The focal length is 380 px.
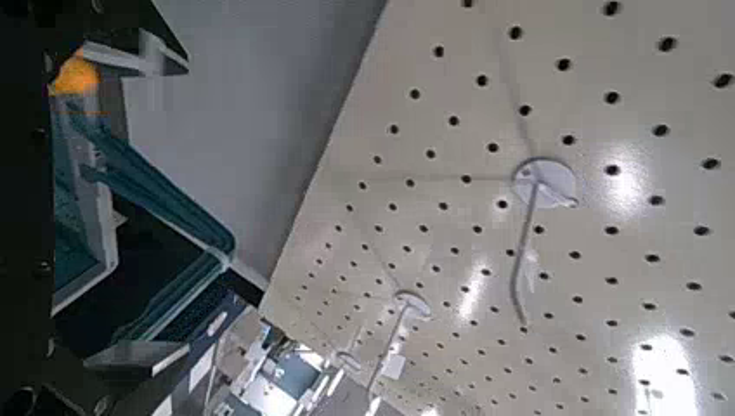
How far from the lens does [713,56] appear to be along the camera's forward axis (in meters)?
0.161

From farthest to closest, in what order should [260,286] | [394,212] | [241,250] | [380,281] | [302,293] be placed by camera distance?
[260,286] > [241,250] > [302,293] > [380,281] > [394,212]

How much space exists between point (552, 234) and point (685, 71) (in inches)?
4.40

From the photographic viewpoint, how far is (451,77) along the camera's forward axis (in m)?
0.215

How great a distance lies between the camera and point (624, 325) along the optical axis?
25.9 centimetres

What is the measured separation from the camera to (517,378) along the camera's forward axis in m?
0.346

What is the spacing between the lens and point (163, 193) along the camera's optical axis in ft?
0.755

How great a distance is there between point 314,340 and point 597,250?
1.160 ft

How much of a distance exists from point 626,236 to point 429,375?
0.264m

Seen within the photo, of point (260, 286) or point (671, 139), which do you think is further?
point (260, 286)

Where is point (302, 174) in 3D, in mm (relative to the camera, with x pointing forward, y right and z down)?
(367, -66, -37)

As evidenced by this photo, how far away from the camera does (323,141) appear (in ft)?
1.087

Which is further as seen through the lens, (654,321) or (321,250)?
(321,250)

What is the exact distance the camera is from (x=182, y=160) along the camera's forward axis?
0.450 m

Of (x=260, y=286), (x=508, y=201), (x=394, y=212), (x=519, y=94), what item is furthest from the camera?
(x=260, y=286)

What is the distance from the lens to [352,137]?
270 mm

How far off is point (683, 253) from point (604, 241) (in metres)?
0.040

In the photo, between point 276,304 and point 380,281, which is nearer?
point 380,281

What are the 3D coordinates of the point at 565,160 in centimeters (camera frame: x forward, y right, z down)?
(21.3, 11.2, -3.0)

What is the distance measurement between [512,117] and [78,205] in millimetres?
312

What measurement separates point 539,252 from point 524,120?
9.5cm

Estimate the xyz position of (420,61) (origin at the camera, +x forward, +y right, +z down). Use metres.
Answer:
(0.218, 0.029, -0.088)

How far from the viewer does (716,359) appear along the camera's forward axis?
244 mm
